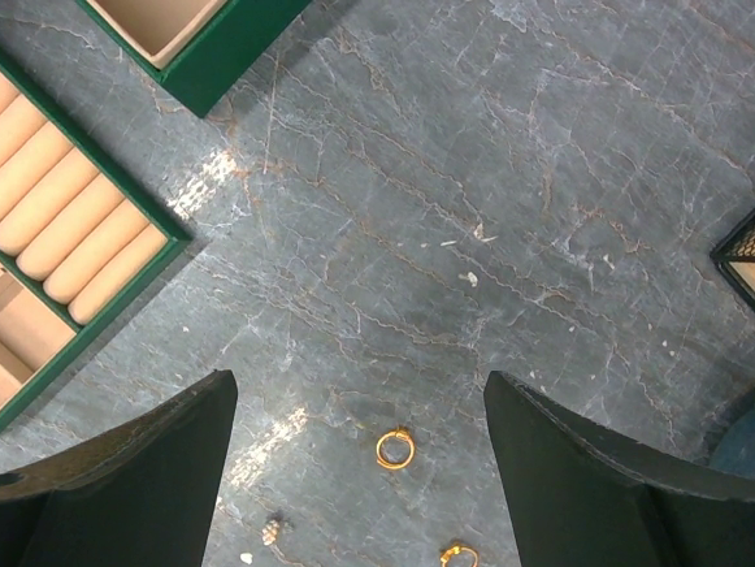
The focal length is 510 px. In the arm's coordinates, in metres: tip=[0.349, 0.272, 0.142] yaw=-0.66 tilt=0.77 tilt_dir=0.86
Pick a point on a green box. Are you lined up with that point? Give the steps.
Green box: at (176, 234)
Where the gripper would land if it went straight down: (348, 329)
Offset right in the picture: about -0.086 m
Offset up in the picture: about 0.050 m
Picture right, in the arm's axes = (cos(yaw), sin(yaw)) = (cos(-0.66), sin(-0.66)) = (0.790, -0.613)
Picture up, in the arm's axes = (-sin(yaw), cos(yaw)) = (0.613, 0.790)
Move = offset right * picture right + offset up * picture up = -0.086 * (0.790, -0.613) + 0.050 * (0.613, 0.790) = (-0.037, 0.092) m
Goal = tip + move = (0.349, 0.272) + (-0.037, 0.092) = (0.312, 0.364) m
Distance to move = sqrt((-0.037)^2 + 0.092^2) = 0.099 m
Lined up (within 0.02 m)? 0.099 >= 0.02, so no
